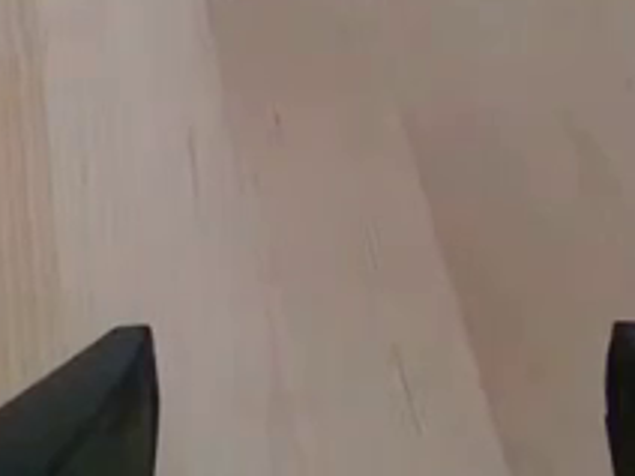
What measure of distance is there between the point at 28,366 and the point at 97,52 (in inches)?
3.63

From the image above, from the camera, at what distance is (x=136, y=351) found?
9.7cm

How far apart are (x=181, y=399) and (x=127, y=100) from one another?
84 millimetres

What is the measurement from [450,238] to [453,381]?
39mm

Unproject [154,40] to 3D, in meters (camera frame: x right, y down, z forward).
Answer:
(-0.046, -0.055, 0.267)

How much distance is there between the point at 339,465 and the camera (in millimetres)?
216

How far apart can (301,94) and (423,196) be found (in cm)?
4.4

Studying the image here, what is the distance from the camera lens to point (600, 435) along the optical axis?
229 mm

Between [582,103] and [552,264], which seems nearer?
[552,264]

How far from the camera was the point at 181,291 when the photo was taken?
23.1 cm

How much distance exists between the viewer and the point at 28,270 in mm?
227

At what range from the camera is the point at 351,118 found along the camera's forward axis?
26.4 centimetres

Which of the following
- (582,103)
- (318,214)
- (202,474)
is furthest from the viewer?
(582,103)

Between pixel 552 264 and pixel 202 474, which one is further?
pixel 552 264

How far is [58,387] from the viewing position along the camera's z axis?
0.09 meters

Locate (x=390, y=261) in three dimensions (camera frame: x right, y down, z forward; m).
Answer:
(0.018, 0.006, 0.243)

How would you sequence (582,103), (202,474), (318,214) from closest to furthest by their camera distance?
(202,474)
(318,214)
(582,103)

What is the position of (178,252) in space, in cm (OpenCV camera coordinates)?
(-3.4, 0.3, 23.6)

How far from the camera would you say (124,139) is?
25.0cm

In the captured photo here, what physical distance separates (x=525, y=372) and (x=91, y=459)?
17.3 cm

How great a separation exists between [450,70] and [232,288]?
9.5 centimetres

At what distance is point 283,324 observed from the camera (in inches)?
9.06

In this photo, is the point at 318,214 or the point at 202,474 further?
the point at 318,214
